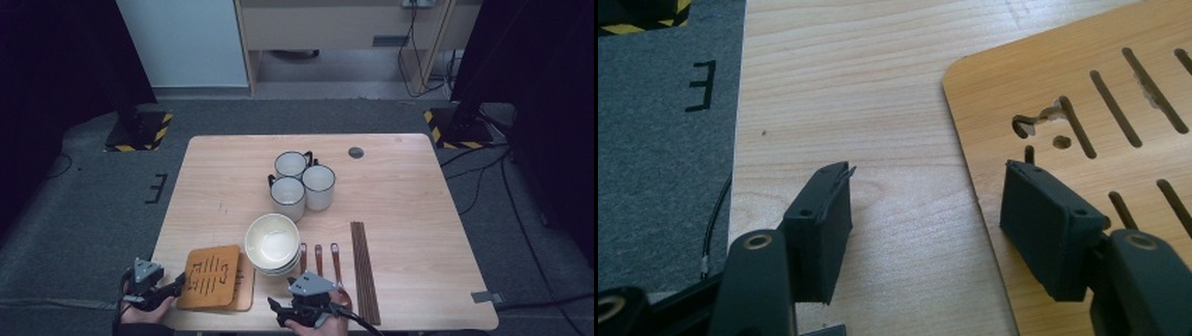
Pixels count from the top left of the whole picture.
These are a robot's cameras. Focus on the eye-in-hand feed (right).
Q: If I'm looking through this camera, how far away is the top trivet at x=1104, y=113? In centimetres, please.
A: I'd estimate 10.3 centimetres.
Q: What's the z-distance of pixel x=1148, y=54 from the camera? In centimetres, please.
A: The camera is 10.7 centimetres from pixel x=1148, y=54.
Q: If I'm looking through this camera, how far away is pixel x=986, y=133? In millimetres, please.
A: About 125 millimetres from the camera.
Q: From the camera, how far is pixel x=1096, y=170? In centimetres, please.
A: The depth is 10.1 centimetres.
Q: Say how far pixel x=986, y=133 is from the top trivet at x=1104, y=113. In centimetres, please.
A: Roughly 4.1 centimetres in a straight line.
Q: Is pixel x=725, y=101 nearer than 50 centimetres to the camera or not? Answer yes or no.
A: no
